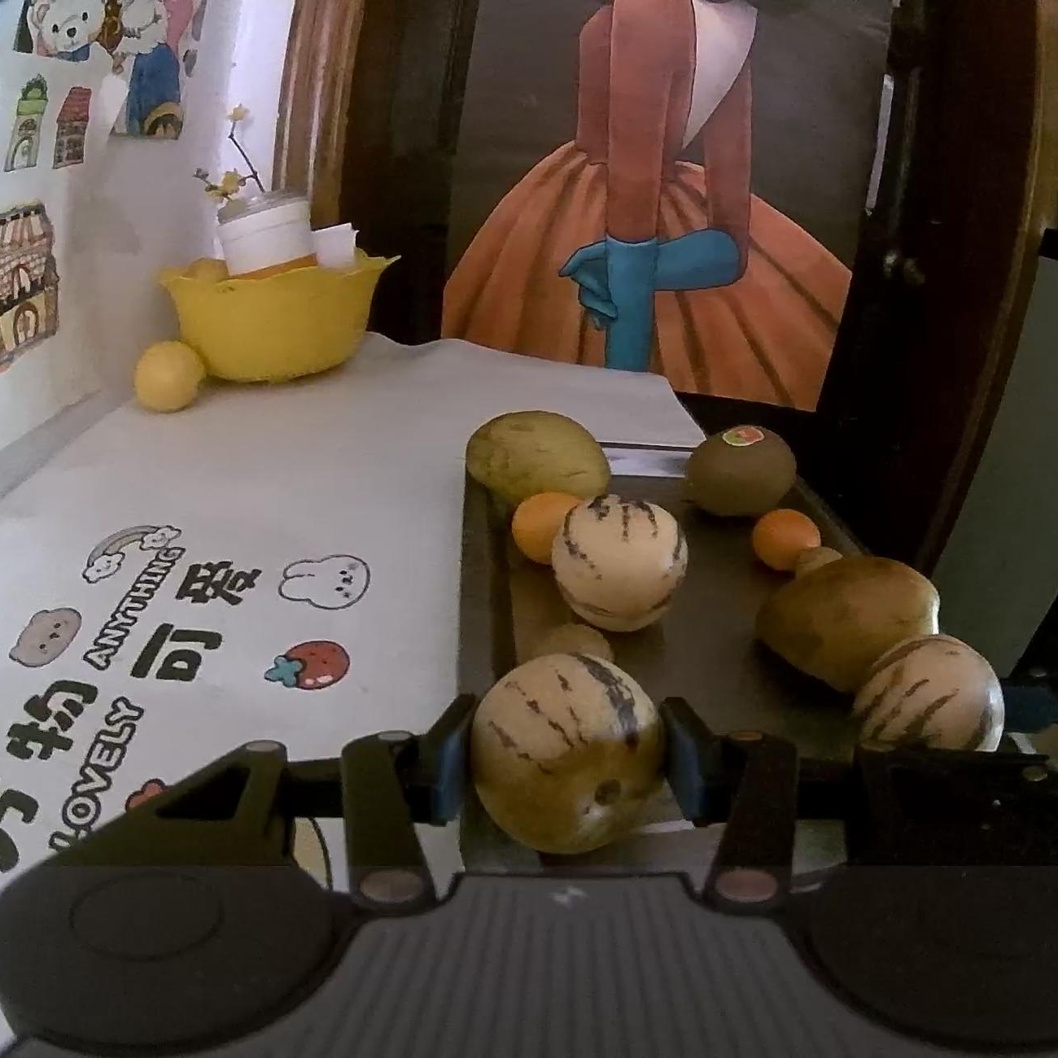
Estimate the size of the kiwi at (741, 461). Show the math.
Actual size ≈ 5.0 cm
Edges: (739, 517), (743, 425)
Size in the image = √((743 - 739)² + (517 - 425)²) = 92 px
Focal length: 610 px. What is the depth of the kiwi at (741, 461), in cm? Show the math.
Depth = focal length × actual size / size in the image = 610 × 5.0 / 92 = 33.2 cm
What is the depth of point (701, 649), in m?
0.237
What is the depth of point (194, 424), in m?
0.370
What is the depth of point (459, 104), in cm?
61.3
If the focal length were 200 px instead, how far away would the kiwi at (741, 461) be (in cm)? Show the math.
Depth = focal length × actual size / size in the image = 200 × 5.0 / 92 = 10.9 cm
